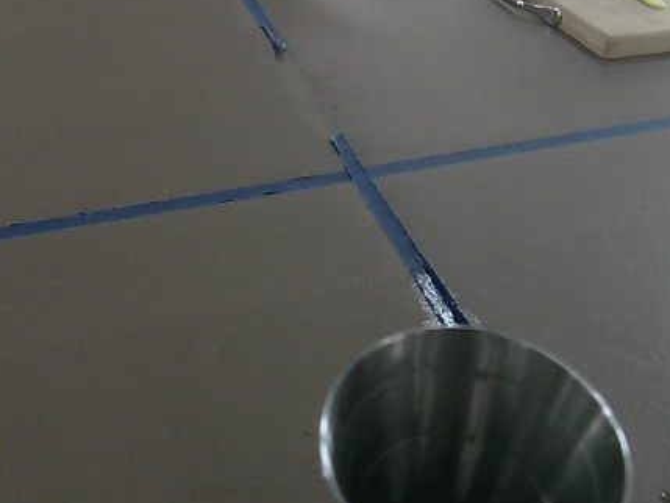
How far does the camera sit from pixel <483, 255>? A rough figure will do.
33 centimetres.
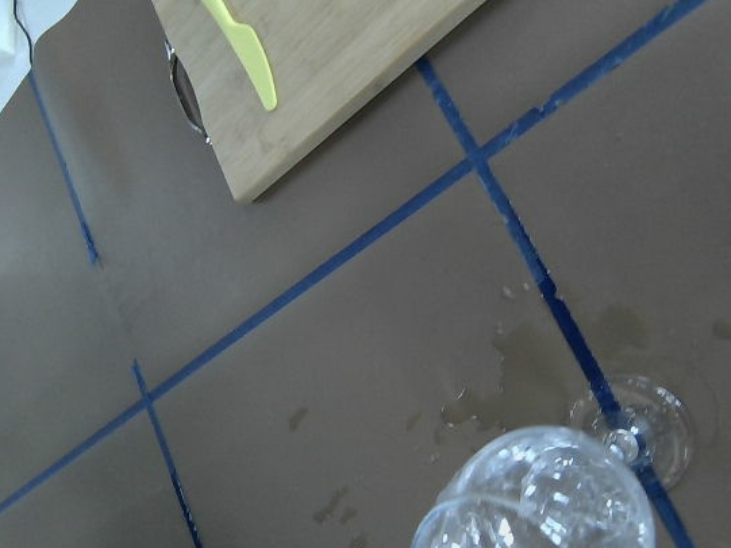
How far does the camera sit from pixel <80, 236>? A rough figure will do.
67 centimetres.
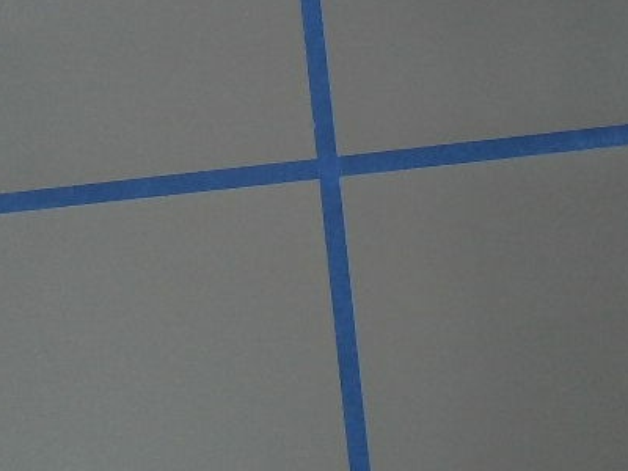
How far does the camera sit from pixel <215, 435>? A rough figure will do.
37 centimetres.
